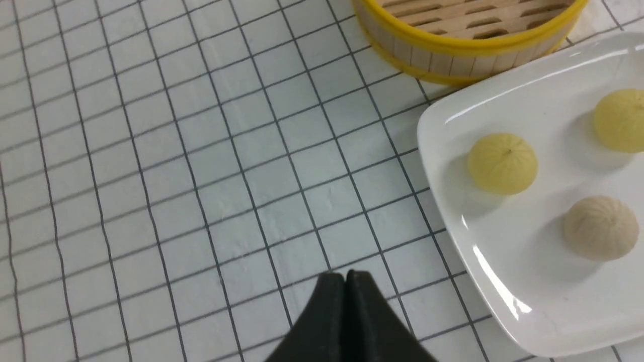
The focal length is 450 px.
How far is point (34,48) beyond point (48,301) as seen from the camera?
9.0 centimeters.
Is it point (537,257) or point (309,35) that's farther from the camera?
Point (309,35).
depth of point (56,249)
44.5 centimeters.
